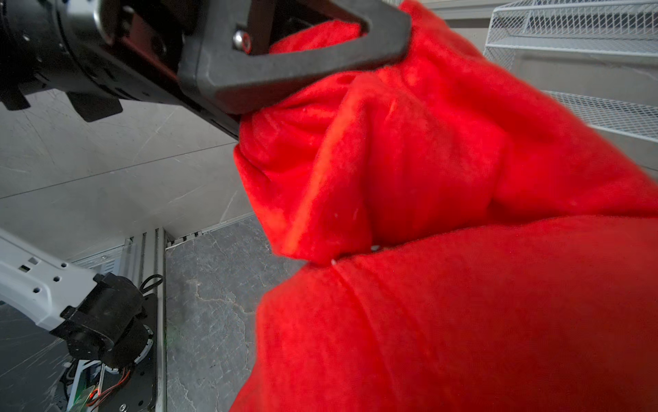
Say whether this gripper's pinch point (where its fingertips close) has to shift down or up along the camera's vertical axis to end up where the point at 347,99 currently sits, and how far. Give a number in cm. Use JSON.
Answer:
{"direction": "up", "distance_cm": 8.2}

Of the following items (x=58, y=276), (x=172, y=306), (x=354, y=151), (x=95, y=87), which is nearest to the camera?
(x=354, y=151)

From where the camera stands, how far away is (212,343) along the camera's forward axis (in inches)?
15.69

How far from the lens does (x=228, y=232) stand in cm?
61.1

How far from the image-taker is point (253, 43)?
0.290ft

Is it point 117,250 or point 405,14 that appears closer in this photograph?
point 405,14

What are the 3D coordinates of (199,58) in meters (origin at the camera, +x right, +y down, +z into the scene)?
(-0.043, -0.051, 0.086)

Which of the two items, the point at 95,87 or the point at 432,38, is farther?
the point at 95,87

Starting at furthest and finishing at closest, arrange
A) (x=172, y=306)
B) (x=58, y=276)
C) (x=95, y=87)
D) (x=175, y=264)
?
1. (x=175, y=264)
2. (x=172, y=306)
3. (x=58, y=276)
4. (x=95, y=87)

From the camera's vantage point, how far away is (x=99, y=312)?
294 mm

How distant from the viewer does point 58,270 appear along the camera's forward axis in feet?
0.900

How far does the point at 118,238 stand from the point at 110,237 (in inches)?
0.61

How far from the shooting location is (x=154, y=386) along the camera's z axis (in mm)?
350

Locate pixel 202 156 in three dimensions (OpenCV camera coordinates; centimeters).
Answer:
(-29.5, -11.9, 60.0)

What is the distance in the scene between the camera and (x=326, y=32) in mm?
89

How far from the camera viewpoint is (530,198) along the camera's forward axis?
81 millimetres

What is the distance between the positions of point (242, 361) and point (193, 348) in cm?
9.3

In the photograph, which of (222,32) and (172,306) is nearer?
(222,32)

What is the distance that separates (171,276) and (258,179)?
52.4cm

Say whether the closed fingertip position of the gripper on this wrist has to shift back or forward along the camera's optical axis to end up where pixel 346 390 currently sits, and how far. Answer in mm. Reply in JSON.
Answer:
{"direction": "back", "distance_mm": 35}

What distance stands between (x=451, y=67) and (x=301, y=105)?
0.054 m

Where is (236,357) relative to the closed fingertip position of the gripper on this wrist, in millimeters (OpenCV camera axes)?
(-130, 184, 286)

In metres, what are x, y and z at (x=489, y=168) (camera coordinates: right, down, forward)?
(0.059, -0.012, 0.078)

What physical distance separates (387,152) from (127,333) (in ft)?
1.494

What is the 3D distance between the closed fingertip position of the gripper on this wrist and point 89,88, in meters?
0.178

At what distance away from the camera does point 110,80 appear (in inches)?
4.72
